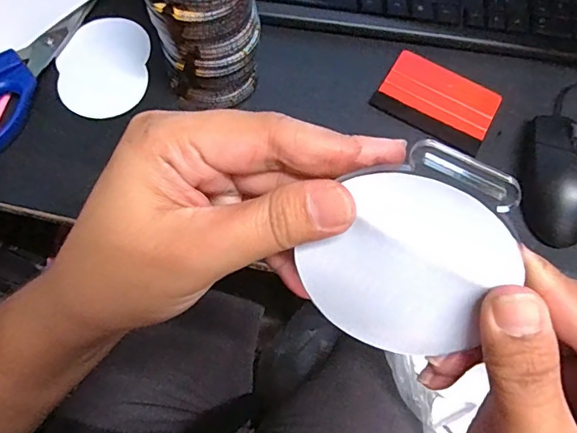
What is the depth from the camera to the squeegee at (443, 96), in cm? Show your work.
Opposite edges: (385, 74), (490, 127)
Physical size across the line of sight ≈ 10.4 cm
Size in the image = √((490 - 385)² + (127 - 74)²) = 118 px
Focal length ≈ 460 px
Depth = focal length · physical size / size in the image = 460 · 10.4 / 118 = 40.5 cm
